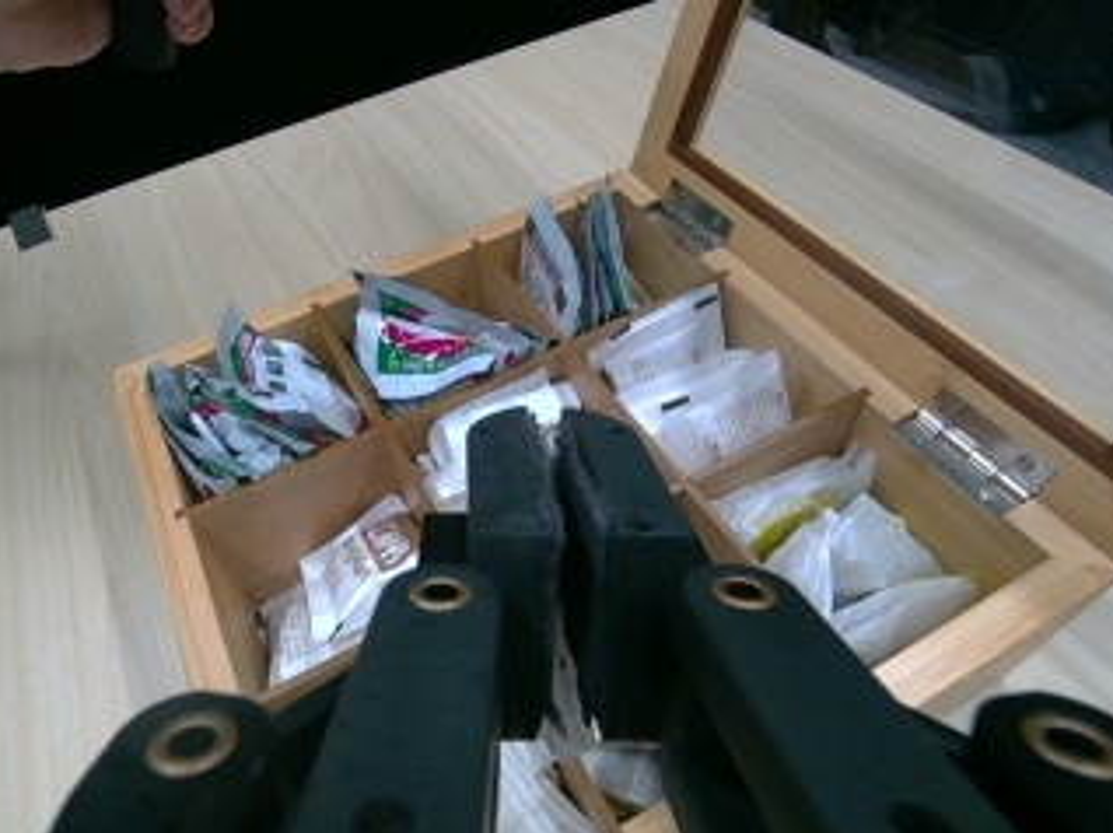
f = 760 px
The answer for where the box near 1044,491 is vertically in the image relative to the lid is down.
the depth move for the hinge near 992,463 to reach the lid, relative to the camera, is farther
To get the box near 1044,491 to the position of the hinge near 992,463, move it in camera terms 8mm to the left, 7mm up and 10mm forward.
